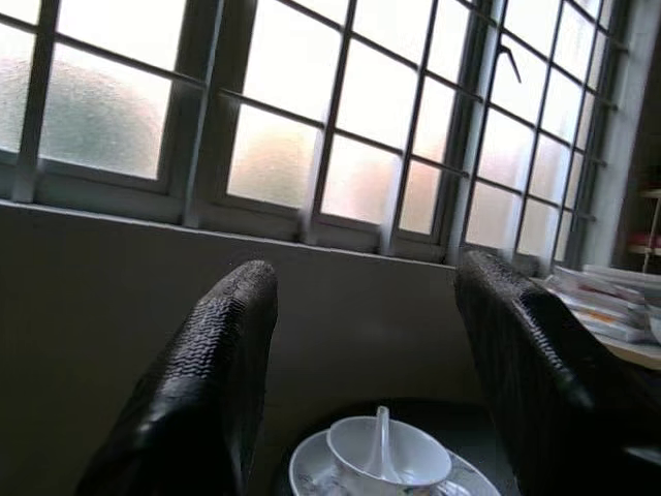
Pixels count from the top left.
- viewer distance to pixel column 562, row 228: 121 centimetres
- pixel column 436, row 221 camera range: 93 centimetres
- pixel column 185, row 101 observed depth: 59 centimetres
- pixel column 153, row 149 → pixel column 383, row 204 length: 43 centimetres
- pixel column 223, row 385 to pixel column 562, row 228 straight line: 134 centimetres
- closer one (pixel column 153, row 149, pixel column 465, row 88): pixel column 153, row 149
- pixel column 223, row 385 range from camera: 6 centimetres
- pixel column 465, row 88 to pixel column 436, row 221 dist: 30 centimetres
